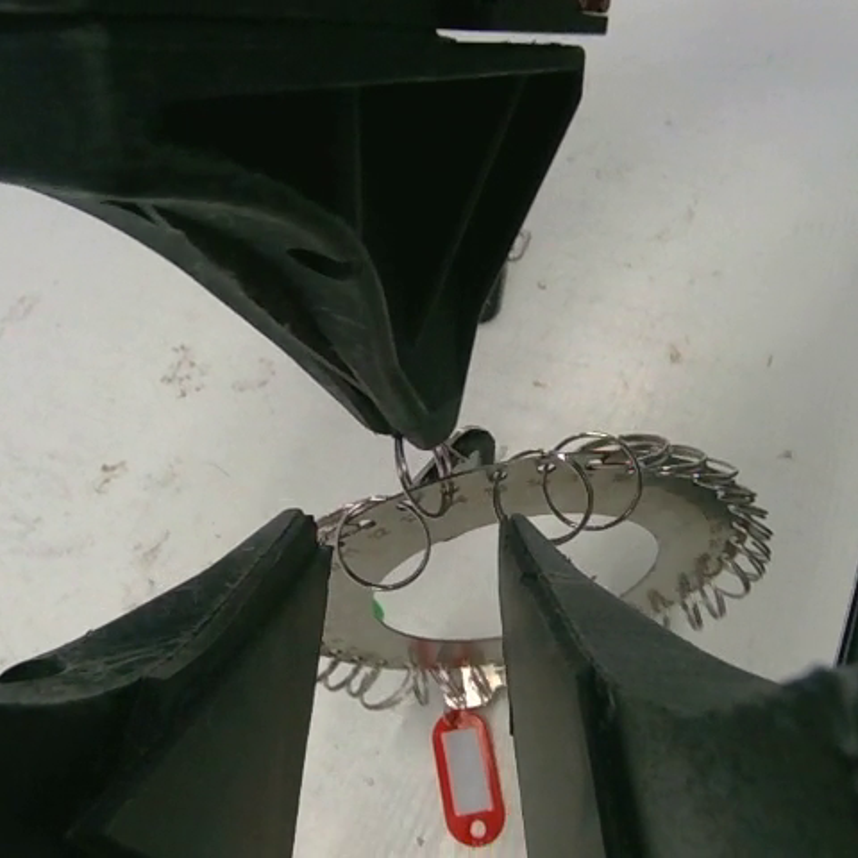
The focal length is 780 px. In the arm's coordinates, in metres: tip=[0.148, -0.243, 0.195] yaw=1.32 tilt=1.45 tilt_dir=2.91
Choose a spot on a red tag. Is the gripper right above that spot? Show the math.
Red tag: at (460, 737)
Spot straight below the gripper: (405, 526)
Error right in the image ≈ -0.021 m, ignoring height (the point only appears right of the landing spot because of the viewpoint)
Error up in the image ≈ -0.003 m
Image right, in the arm's axes = (cos(yaw), sin(yaw)) = (cos(1.32), sin(1.32)) = (0.248, 0.969)
Image up, in the arm's axes = (-sin(yaw), cos(yaw)) = (-0.969, 0.248)
Move = error right * image right + error up * image up = -0.021 * (0.248, 0.969) + (-0.003) * (-0.969, 0.248) = (-0.002, -0.021) m
Target = tip + move = (0.148, -0.243) + (-0.002, -0.021) = (0.146, -0.264) m
Distance to move = sqrt((-0.002)^2 + (-0.021)^2) = 0.021 m
Lined up (within 0.02 m)? 0.021 >= 0.02, so no
